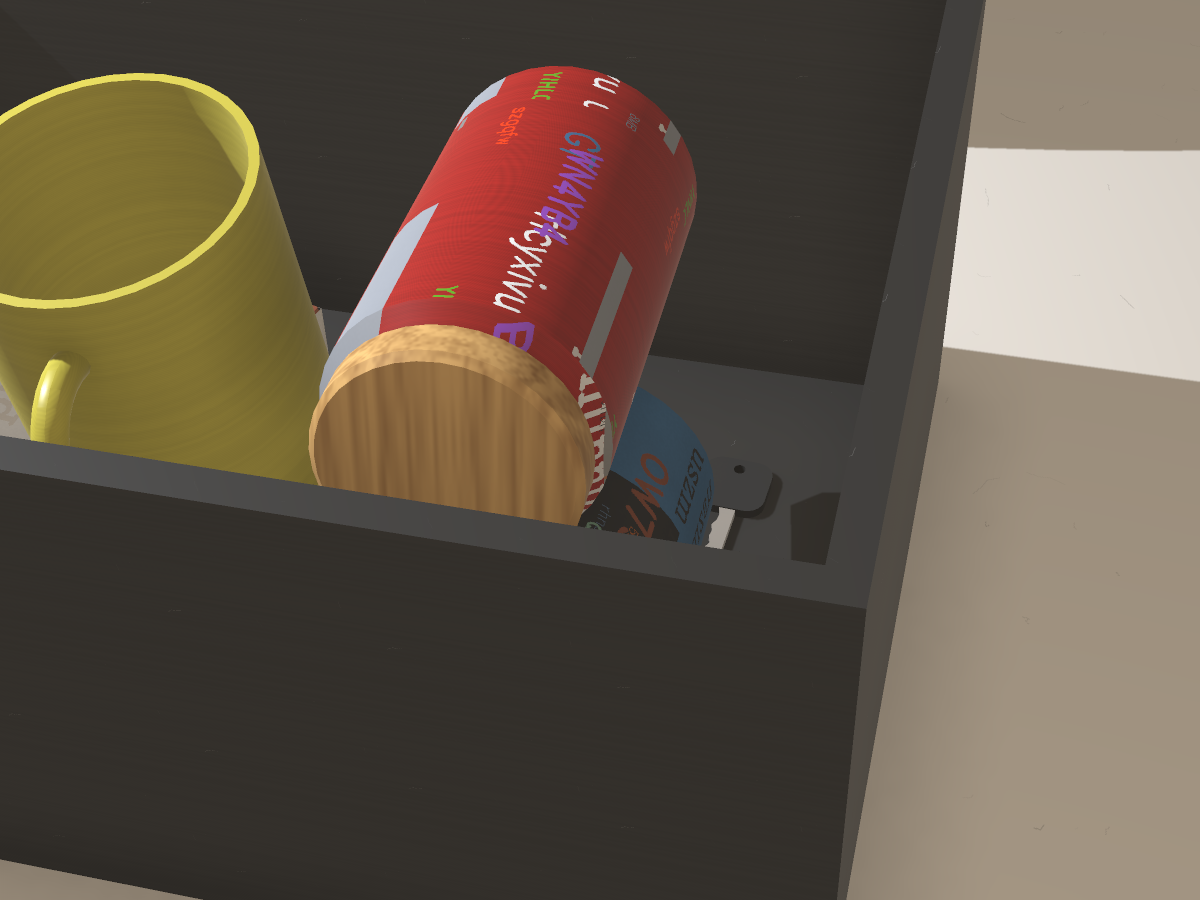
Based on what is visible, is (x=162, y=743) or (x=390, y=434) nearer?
(x=390, y=434)

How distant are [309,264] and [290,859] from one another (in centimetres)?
26.3

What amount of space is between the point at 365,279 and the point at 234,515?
0.975ft

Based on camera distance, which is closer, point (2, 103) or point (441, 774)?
point (441, 774)

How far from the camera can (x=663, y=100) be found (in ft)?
2.165

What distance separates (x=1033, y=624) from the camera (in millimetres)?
648

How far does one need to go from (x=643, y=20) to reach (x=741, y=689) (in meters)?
0.262

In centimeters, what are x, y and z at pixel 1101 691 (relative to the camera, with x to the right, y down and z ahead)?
(15.4, 7.4, 62.9)

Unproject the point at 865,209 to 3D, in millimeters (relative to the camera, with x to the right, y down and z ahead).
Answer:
(87, -79, 671)

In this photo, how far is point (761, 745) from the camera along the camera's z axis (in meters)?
0.473

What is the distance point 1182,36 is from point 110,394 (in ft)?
1.752

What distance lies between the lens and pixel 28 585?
49.7 centimetres

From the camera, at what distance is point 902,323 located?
0.496 metres

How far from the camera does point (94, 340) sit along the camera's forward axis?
52.9 cm

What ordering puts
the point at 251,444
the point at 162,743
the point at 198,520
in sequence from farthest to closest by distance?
1. the point at 251,444
2. the point at 162,743
3. the point at 198,520

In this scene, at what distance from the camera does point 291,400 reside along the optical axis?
1.914ft

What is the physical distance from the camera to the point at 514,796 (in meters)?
0.511
